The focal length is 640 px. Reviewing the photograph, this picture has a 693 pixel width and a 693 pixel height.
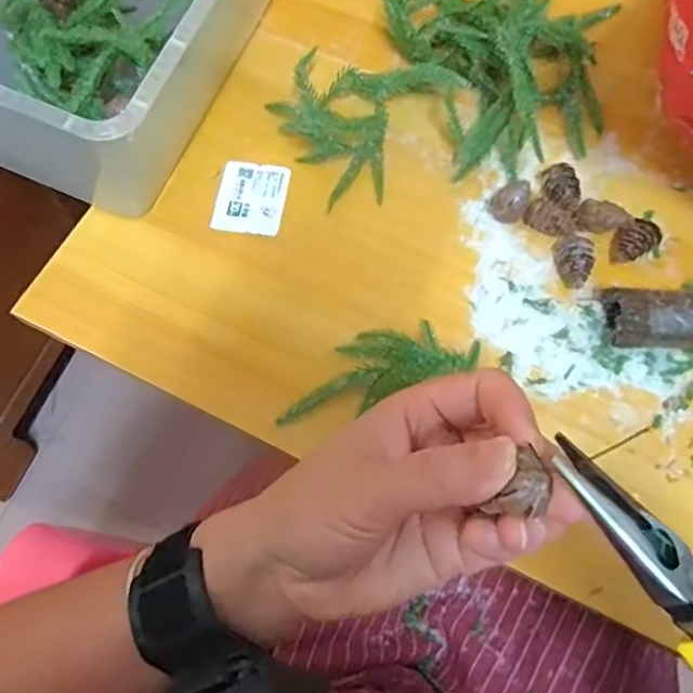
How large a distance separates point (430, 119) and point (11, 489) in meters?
0.75

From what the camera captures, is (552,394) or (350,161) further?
(350,161)

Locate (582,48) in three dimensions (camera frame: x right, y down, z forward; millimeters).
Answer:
(179, -227, 491)

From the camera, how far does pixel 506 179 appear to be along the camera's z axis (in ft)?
1.54

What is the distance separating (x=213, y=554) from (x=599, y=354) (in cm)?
28.2

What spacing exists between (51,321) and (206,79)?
218mm

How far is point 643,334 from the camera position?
0.41 meters

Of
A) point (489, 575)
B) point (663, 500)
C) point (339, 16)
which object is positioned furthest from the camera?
point (339, 16)

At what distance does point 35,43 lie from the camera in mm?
446

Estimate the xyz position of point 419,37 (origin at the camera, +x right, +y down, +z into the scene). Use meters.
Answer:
(0.056, -0.237, 0.493)

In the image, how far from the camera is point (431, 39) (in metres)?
0.49

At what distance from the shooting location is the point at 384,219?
0.46 m

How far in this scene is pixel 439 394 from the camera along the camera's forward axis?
232 mm

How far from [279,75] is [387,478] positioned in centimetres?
40.5

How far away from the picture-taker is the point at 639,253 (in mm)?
433

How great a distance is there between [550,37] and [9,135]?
1.608ft

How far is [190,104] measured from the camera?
0.49 m

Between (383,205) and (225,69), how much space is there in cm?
17.5

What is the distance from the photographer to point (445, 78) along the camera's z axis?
460mm

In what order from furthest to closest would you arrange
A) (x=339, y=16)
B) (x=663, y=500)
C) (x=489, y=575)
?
(x=339, y=16)
(x=489, y=575)
(x=663, y=500)

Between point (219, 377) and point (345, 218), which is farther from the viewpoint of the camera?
point (345, 218)

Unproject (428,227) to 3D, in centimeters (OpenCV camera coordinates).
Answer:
(5.8, -8.4, 45.7)

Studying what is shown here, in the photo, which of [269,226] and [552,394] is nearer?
[552,394]
